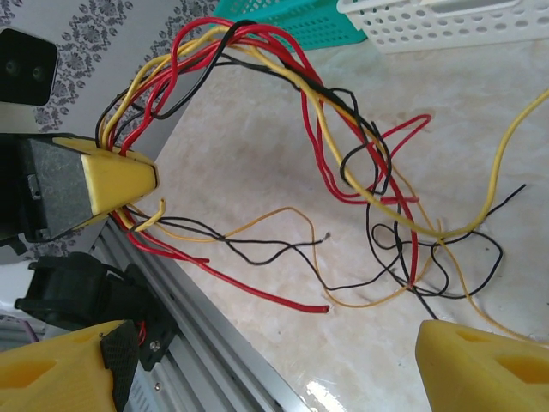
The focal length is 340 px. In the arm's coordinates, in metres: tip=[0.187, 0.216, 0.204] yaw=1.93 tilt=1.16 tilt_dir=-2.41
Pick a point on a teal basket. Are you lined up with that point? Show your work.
Teal basket: at (313, 21)
Spot straight below the gripper: (464, 385)
Offset right in the image: about -0.041 m
Offset up in the image: about 0.386 m
Image right, in the arm's axes = (cos(yaw), sin(yaw)) = (cos(1.93), sin(1.93)) = (-0.352, 0.936)
Image up, in the arm's axes = (-sin(yaw), cos(yaw)) = (-0.936, -0.352)
Move = offset right * image right + offset up * image up = -0.041 * (-0.352, 0.936) + 0.386 * (-0.936, -0.352) = (-0.347, -0.174) m
New position = tip + move = (0.187, 0.216) + (-0.347, -0.174) = (-0.160, 0.042) m
Distance to move = sqrt((-0.347)^2 + (-0.174)^2) = 0.388 m
Lined up (within 0.02 m)? 0.388 >= 0.02, so no
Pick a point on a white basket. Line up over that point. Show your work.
White basket: at (397, 26)
Spot straight below the gripper: (464, 385)
Offset right in the image: about 0.041 m (measured parallel to the ground, though from here the point appears left of the landing spot)
Offset up in the image: about 0.310 m
Image right, in the arm's axes = (cos(yaw), sin(yaw)) = (cos(1.93), sin(1.93)) = (-0.352, 0.936)
Image up, in the arm's axes = (-sin(yaw), cos(yaw)) = (-0.936, -0.352)
Move = offset right * image right + offset up * image up = 0.041 * (-0.352, 0.936) + 0.310 * (-0.936, -0.352) = (-0.305, -0.071) m
New position = tip + move = (0.187, 0.216) + (-0.305, -0.071) = (-0.118, 0.145) m
Distance to move = sqrt((-0.305)^2 + (-0.071)^2) = 0.313 m
Lined up already (within 0.02 m)? 0.313 >= 0.02, so no
